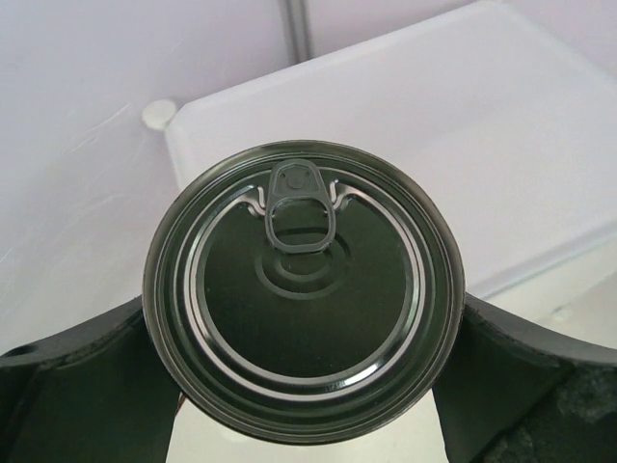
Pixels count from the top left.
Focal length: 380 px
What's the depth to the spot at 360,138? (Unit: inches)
13.6
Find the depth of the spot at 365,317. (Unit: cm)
9.1
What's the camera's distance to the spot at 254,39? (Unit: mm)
521
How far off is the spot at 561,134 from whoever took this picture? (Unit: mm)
319
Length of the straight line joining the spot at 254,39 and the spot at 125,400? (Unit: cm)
53.3
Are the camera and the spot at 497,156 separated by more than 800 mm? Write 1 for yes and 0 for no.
0
